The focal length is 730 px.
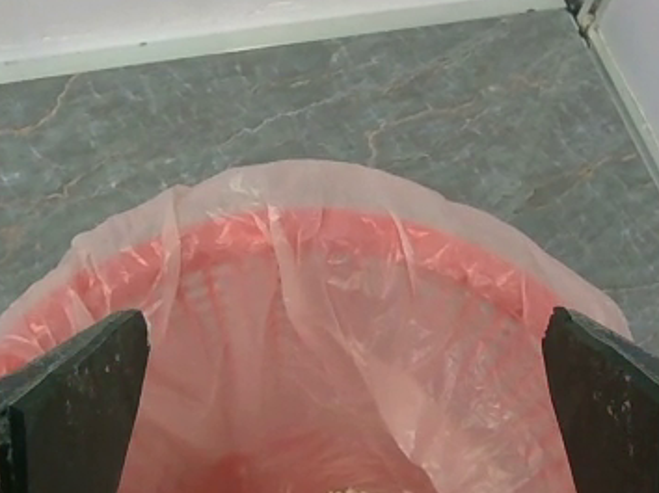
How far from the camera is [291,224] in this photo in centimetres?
26.1

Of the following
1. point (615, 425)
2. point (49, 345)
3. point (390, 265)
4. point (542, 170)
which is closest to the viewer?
point (615, 425)

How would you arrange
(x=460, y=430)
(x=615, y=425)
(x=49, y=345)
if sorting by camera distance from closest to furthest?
(x=615, y=425) < (x=49, y=345) < (x=460, y=430)

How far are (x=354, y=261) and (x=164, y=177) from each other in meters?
0.30

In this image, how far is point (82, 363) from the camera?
0.386ft

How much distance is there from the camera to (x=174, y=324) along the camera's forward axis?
0.915ft

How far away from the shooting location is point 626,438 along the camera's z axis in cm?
10.7

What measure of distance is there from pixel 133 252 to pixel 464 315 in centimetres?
12.1

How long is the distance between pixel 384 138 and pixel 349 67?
74mm

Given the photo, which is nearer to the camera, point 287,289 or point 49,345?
point 49,345

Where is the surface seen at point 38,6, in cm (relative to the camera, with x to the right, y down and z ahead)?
(-21.9, -18.1, 55.0)

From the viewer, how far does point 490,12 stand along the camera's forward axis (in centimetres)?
63.1

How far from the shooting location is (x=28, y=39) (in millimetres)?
574

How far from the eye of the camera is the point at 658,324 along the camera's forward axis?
1.622 ft

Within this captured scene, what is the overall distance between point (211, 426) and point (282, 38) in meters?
0.36

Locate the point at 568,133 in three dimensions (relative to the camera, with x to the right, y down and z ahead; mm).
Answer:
(189, -90, 568)

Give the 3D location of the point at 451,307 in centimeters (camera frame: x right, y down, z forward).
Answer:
(4.5, 2.2, 26.6)

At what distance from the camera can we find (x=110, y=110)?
1.822ft

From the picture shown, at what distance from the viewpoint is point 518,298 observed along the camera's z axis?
0.25 meters

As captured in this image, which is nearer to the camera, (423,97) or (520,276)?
(520,276)

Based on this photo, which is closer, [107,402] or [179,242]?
[107,402]

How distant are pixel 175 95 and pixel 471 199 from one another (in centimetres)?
24.0

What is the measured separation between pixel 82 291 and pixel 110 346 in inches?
4.84
